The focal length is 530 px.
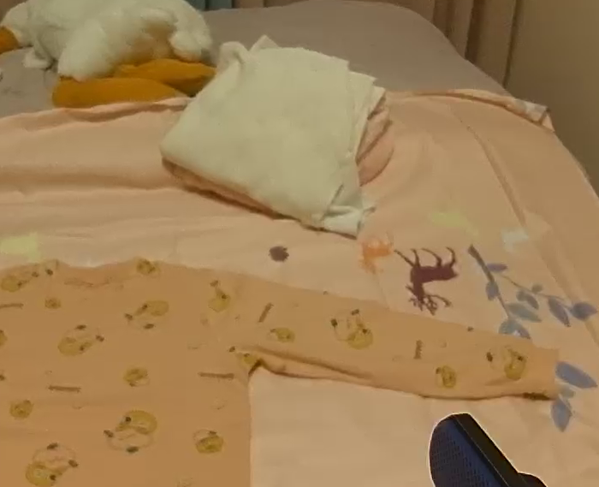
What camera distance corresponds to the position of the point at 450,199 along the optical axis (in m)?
0.742

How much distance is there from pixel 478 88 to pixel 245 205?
0.583m

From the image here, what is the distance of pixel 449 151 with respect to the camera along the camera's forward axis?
79.1 cm

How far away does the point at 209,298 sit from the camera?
57.8 cm

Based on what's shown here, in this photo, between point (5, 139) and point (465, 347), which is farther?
point (5, 139)

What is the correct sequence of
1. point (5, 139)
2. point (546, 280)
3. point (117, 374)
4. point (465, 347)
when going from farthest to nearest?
1. point (5, 139)
2. point (546, 280)
3. point (465, 347)
4. point (117, 374)

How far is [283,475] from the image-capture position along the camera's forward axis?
41.2 centimetres

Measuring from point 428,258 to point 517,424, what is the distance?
10.01 inches

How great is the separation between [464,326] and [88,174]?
0.552 m

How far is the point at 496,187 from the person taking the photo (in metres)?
0.759

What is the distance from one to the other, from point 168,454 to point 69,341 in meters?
0.177

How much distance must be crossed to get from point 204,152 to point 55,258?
24.2cm

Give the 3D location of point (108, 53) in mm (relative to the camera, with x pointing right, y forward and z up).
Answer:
(-327, 841, 341)

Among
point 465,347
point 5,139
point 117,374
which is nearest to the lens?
point 117,374

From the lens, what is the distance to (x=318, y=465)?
423 millimetres

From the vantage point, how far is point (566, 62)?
132.0cm

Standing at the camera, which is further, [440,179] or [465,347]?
[440,179]

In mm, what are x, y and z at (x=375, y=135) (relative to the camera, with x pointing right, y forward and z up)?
(109, 728, 151)

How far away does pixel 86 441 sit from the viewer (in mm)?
413

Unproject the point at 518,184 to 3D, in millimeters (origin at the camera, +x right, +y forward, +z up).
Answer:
(343, 763, 92)

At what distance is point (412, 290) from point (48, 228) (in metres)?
0.479

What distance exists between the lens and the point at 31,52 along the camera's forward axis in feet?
3.414

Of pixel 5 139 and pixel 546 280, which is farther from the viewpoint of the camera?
pixel 5 139
